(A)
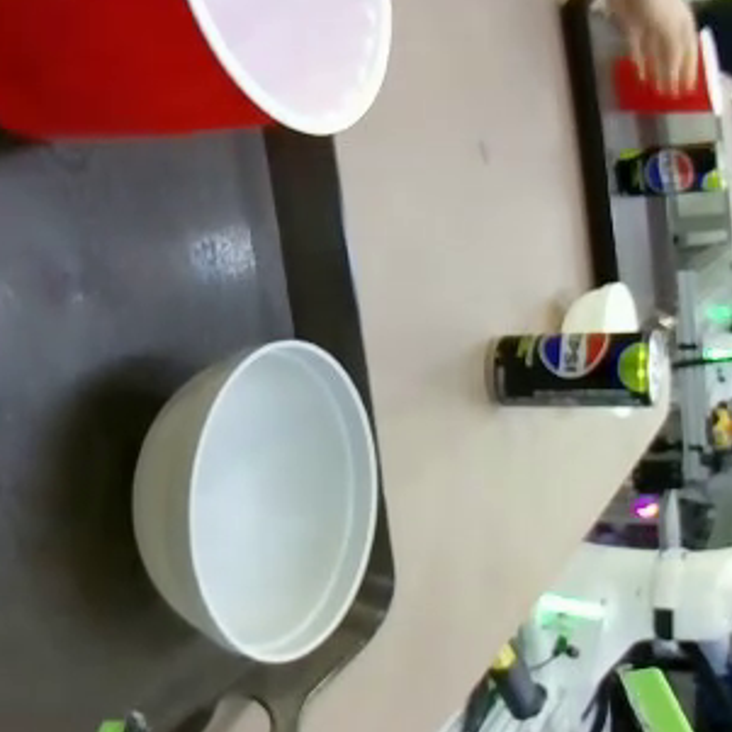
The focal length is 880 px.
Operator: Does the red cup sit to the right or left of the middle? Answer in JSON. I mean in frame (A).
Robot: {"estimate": "left"}
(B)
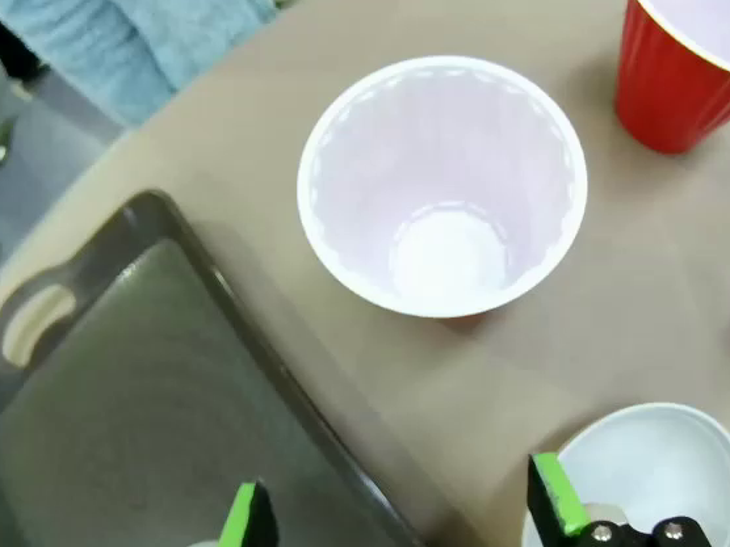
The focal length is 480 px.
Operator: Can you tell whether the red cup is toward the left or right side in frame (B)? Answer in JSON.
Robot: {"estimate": "right"}
